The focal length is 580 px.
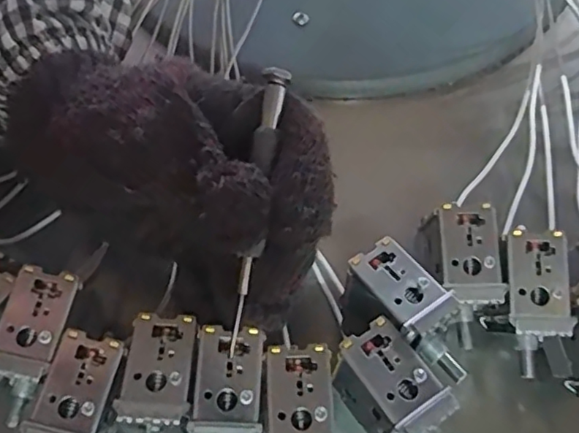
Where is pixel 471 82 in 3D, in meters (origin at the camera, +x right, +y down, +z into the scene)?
(0.103, -0.076, 0.324)

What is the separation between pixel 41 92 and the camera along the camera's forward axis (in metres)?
0.22

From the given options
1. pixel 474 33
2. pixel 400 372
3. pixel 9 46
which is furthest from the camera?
pixel 474 33

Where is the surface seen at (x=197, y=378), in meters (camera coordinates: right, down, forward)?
(-0.031, 0.054, 0.195)

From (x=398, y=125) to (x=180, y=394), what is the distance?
18.6 cm

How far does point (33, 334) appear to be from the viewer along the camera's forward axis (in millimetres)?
204

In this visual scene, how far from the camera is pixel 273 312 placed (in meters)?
0.20

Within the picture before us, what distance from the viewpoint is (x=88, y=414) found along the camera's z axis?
7.53 inches

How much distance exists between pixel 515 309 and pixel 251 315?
0.311 ft

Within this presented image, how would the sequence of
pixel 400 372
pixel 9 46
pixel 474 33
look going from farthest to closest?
pixel 474 33 → pixel 9 46 → pixel 400 372

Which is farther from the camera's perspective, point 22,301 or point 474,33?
point 474,33

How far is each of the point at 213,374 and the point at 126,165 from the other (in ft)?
0.25

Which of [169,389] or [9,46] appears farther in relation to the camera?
[9,46]

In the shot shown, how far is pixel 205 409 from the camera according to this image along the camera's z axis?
19.1 centimetres

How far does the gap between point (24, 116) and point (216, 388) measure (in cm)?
12.4

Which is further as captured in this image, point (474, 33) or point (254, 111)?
point (474, 33)

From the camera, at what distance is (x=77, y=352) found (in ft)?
0.65

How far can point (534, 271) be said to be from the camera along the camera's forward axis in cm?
21.1

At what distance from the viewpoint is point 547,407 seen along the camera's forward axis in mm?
540

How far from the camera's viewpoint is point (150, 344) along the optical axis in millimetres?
202

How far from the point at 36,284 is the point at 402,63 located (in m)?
0.22

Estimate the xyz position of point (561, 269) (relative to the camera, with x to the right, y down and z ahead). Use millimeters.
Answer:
(99, 19, 210)

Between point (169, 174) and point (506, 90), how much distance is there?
21.4cm
